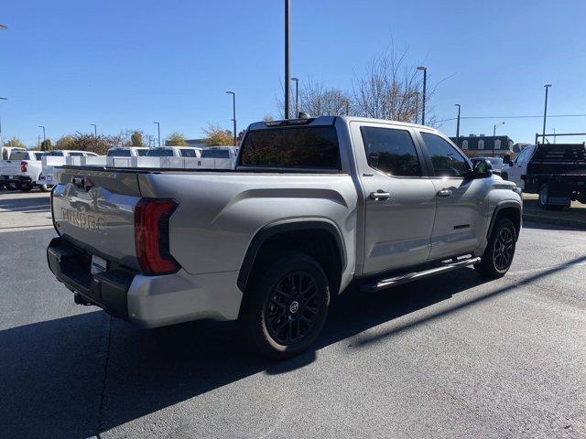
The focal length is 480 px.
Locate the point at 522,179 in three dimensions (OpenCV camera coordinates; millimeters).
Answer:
(7457, -1295, 15602)

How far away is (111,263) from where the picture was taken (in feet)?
10.8

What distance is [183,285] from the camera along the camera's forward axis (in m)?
3.01

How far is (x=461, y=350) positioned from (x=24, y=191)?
2151cm

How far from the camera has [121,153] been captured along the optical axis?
21344mm

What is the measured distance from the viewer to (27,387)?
11.0ft

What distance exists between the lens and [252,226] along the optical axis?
3297 mm

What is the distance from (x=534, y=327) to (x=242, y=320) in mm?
2886

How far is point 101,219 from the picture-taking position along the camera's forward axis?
331cm

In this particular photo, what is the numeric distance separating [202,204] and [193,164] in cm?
1529

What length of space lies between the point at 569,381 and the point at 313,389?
1862 mm

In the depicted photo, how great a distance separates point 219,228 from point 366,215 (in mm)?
1521

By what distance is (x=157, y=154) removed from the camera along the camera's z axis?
2103 cm

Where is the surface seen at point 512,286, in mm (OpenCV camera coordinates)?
(2740, 841, 5996)

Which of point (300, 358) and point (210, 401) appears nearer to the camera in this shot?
point (210, 401)

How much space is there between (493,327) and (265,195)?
8.79ft

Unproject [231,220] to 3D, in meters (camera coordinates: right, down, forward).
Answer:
(-0.41, 0.01, 3.18)

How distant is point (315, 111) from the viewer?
766 inches

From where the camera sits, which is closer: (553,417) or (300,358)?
(553,417)

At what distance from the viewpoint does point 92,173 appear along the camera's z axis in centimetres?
341

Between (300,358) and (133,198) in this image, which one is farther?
(300,358)
